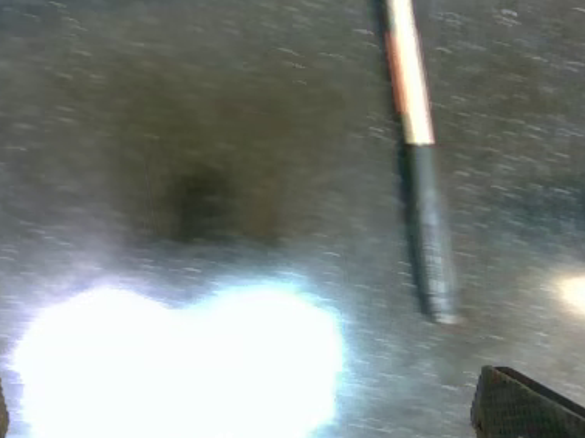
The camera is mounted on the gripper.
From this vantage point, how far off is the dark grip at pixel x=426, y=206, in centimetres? 22.4 cm
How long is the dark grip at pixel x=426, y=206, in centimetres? 7.9 cm
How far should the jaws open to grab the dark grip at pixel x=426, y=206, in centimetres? 1.7 cm
